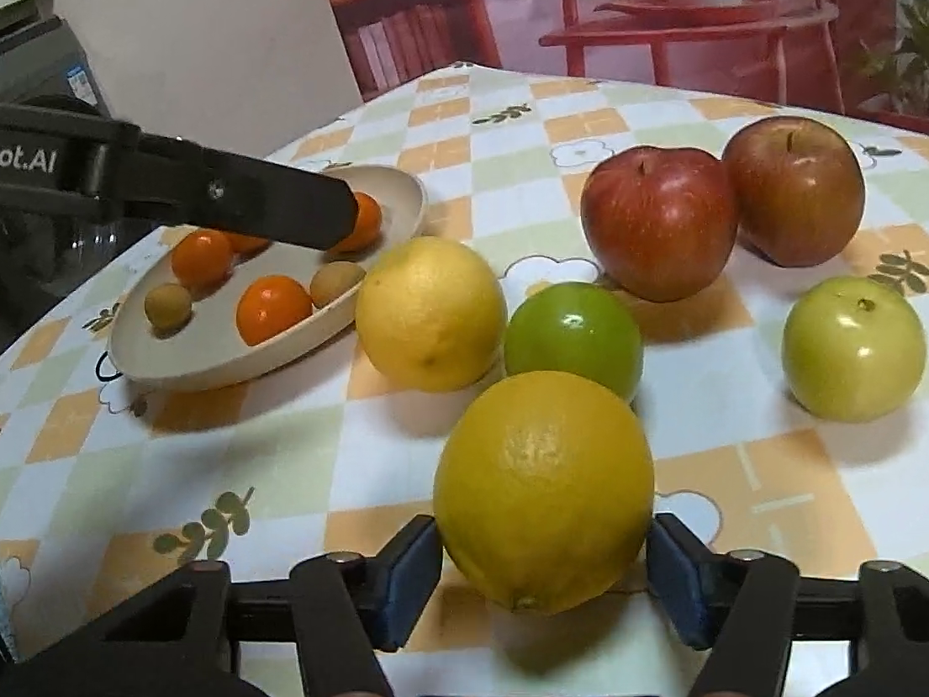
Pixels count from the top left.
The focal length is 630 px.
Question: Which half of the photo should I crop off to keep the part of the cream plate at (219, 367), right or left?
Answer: right

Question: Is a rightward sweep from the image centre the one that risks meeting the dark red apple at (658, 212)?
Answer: yes

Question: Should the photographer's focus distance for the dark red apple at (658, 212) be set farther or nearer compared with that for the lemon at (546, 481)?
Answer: farther

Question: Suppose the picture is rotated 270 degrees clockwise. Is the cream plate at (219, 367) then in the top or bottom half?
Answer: bottom

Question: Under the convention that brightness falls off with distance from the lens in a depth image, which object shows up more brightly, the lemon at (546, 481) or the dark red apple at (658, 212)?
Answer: the lemon

